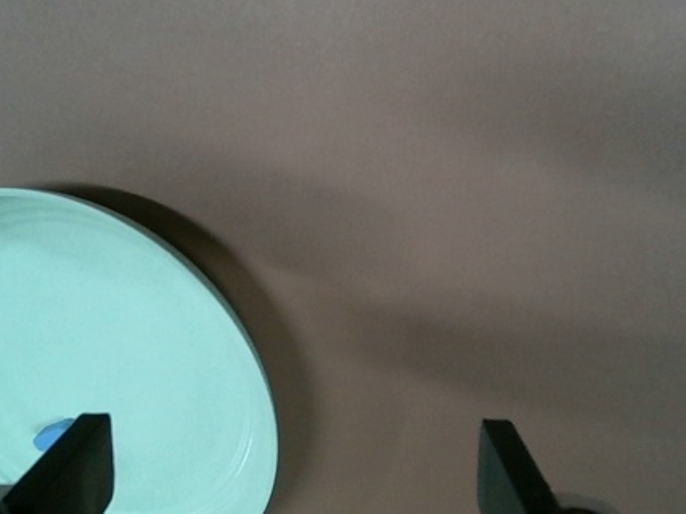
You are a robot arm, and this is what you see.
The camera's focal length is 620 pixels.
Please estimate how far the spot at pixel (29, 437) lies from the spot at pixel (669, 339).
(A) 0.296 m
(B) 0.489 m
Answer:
(A)
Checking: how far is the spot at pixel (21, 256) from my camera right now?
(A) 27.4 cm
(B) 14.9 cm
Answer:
(A)
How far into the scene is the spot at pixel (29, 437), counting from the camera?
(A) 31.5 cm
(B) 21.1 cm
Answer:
(A)
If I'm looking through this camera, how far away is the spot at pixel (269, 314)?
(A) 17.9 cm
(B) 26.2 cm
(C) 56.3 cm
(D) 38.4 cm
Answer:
(B)
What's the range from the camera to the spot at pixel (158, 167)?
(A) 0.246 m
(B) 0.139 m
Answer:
(A)
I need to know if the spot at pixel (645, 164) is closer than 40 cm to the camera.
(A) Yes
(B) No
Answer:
(A)
